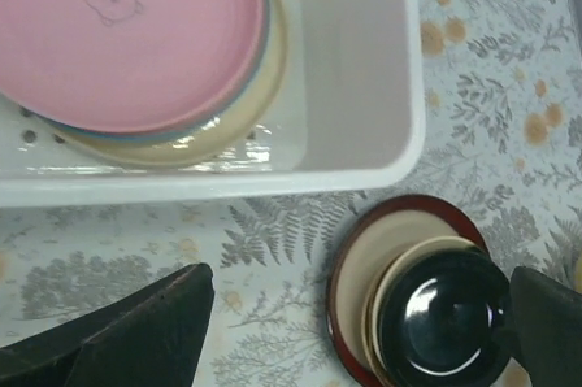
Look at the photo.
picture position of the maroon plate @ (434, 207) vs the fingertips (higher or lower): higher
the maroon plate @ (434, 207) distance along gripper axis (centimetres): 26.1
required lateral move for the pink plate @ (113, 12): left
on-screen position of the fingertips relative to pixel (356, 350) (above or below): above
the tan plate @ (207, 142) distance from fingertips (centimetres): 26.9
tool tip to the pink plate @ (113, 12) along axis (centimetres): 25.0
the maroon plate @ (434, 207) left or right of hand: right
